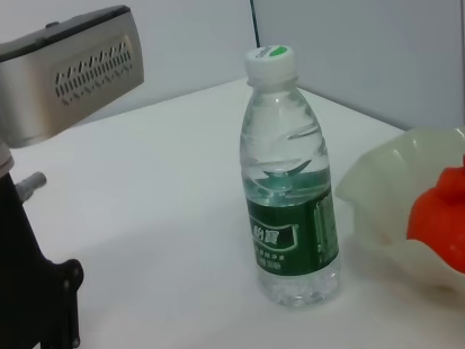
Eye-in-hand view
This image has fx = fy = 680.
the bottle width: 2.3 inches
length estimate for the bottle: 7.1 inches
